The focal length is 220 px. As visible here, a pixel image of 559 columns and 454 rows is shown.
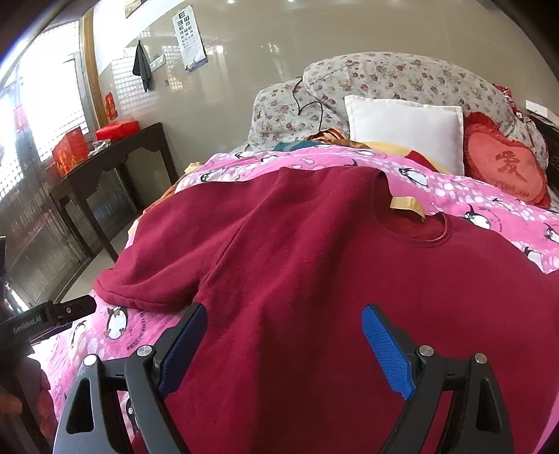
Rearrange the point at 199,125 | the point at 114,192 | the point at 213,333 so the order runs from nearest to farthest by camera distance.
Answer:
1. the point at 213,333
2. the point at 199,125
3. the point at 114,192

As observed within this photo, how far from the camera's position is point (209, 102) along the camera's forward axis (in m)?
1.059

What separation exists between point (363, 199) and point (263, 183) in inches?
4.16

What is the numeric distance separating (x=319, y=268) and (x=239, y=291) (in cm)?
6.4

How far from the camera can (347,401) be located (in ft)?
0.353

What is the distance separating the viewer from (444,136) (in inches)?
17.03

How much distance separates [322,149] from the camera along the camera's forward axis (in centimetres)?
40.2

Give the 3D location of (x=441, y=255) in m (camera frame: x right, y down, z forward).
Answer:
(0.137, 0.006, 0.148)

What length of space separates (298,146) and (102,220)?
219.1cm

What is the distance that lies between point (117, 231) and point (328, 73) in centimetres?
234.4

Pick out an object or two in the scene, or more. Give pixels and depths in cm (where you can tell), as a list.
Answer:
- tan label [407,204]: 20.6 cm
- white pillow [405,132]: 47.6 cm
- dark red sweater [314,265]: 15.0 cm
- dark desk [111,164]: 100.7 cm
- red heart cushion [503,164]

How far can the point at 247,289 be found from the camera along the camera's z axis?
0.163 m

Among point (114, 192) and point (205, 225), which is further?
point (114, 192)

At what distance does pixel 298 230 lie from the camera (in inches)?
7.01

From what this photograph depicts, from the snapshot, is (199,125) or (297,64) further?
(199,125)

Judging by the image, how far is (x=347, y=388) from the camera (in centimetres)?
11.3

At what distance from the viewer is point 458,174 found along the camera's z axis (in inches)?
17.56

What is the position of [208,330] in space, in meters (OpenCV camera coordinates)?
(-0.057, 0.065, 0.155)
